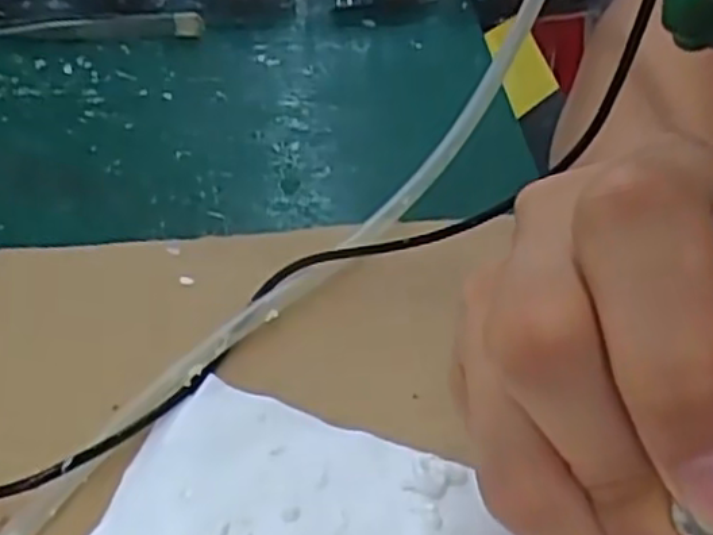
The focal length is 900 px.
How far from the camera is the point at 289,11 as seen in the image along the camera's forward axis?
44.6 cm

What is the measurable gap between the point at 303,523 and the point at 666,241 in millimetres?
127

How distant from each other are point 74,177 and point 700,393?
27.7 centimetres

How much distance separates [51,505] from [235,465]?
0.150 feet

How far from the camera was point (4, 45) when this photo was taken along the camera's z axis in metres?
0.425

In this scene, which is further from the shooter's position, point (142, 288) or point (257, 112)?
point (257, 112)

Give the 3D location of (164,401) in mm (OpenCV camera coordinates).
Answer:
(-52, 36, 242)

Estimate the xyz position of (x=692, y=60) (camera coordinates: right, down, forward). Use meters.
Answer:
(0.106, -0.066, 0.292)

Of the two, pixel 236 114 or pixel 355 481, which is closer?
pixel 355 481

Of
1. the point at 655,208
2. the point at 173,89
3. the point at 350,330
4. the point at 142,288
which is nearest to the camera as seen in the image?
the point at 655,208

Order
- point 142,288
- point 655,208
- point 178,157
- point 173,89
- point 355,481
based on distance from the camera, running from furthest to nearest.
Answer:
point 173,89 → point 178,157 → point 142,288 → point 355,481 → point 655,208

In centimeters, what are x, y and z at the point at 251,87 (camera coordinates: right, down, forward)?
(-4.7, -8.0, 39.7)

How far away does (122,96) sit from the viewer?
1.274ft

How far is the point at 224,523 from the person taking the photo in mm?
215

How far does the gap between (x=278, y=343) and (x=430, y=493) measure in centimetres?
6.6

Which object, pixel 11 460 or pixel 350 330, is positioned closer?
pixel 11 460

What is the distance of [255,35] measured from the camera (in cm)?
43.2

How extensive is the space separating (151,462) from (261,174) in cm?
14.1

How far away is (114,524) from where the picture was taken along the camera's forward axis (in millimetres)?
214

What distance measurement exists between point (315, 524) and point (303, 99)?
0.217 m

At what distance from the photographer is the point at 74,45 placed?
1.392 feet

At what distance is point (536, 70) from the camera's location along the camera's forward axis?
16.22 inches

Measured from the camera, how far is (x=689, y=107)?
0.303 meters
